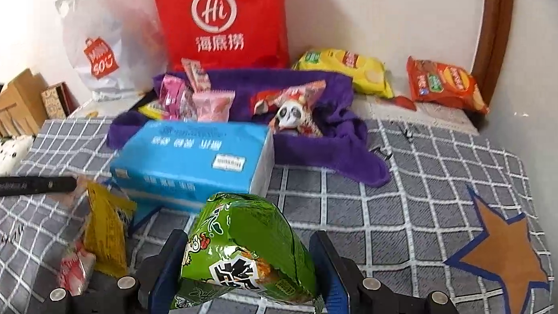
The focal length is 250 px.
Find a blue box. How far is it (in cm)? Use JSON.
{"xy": [174, 164], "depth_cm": 21.7}
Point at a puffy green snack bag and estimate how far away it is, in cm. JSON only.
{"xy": [243, 245], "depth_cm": 8.0}
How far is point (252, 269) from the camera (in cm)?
7.7
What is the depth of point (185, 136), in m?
0.241
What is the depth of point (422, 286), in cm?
15.2
